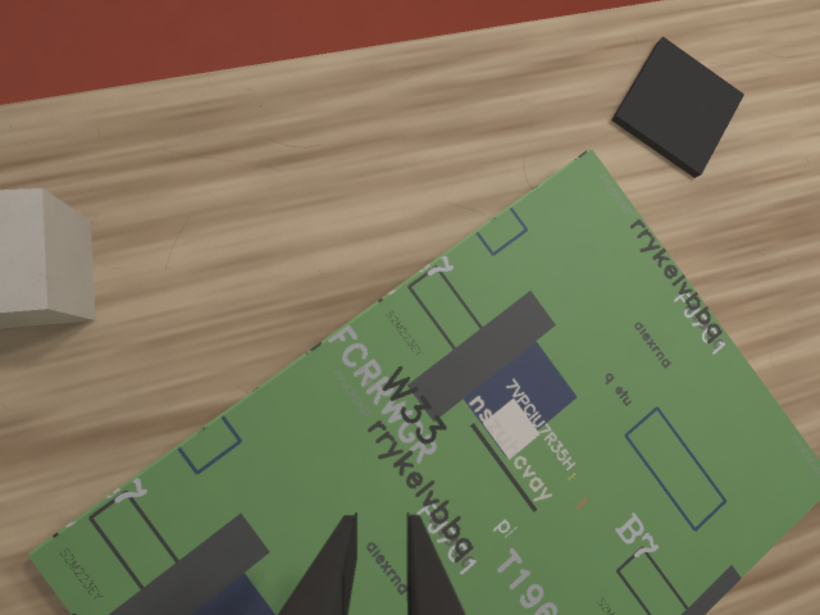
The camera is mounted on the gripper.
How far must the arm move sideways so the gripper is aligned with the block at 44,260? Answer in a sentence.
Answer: Seen from the wrist camera, the block at 44,260 is offset from the fingertips by 10.2 centimeters to the left.
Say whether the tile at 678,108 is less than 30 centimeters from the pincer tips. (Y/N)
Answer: Y
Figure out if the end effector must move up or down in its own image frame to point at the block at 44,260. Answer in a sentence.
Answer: To point straight at the block at 44,260, the robot's hand shifts in its camera picture up.
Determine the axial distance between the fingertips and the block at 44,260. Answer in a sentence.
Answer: The axial distance from the jaws to the block at 44,260 is 3.8 centimeters.
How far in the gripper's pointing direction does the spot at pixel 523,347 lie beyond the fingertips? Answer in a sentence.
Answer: The axial distance from the jaws to the spot at pixel 523,347 is 7.6 centimeters.
